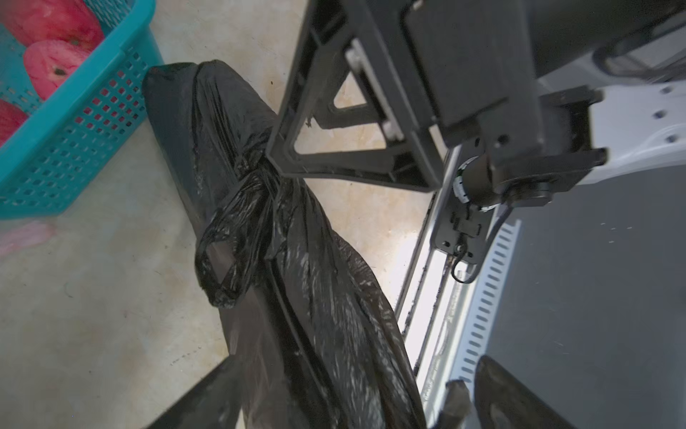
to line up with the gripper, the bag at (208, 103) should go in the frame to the right.
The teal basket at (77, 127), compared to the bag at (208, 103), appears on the left side in the image.
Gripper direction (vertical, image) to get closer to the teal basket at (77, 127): up.
